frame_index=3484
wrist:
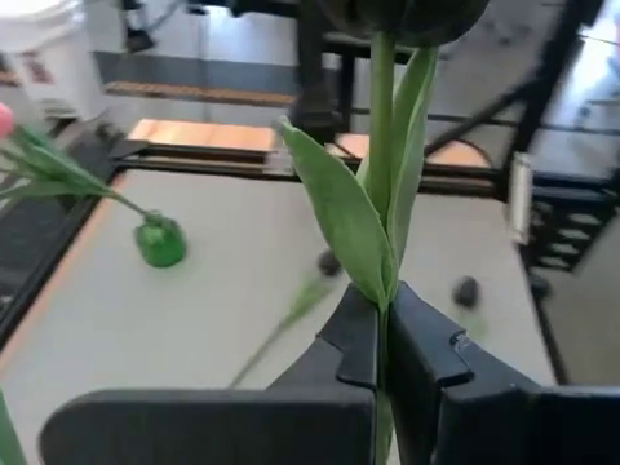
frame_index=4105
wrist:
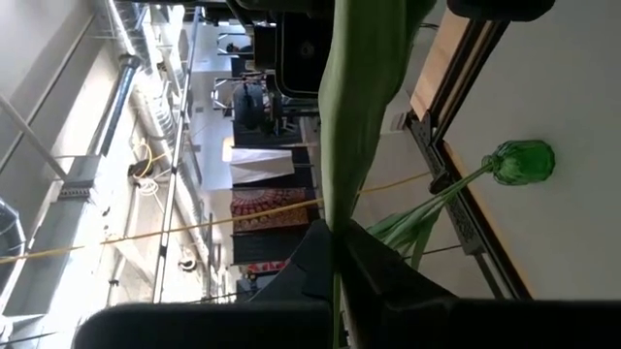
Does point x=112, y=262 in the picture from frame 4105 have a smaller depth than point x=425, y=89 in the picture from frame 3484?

nope

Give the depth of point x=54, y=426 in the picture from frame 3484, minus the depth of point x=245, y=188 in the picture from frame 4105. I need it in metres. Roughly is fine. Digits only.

-5.87

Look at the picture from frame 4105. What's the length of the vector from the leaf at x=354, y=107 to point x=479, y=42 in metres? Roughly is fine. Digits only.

0.59

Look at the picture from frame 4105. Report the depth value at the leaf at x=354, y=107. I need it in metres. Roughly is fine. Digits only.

0.08

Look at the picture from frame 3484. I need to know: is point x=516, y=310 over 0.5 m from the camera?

yep

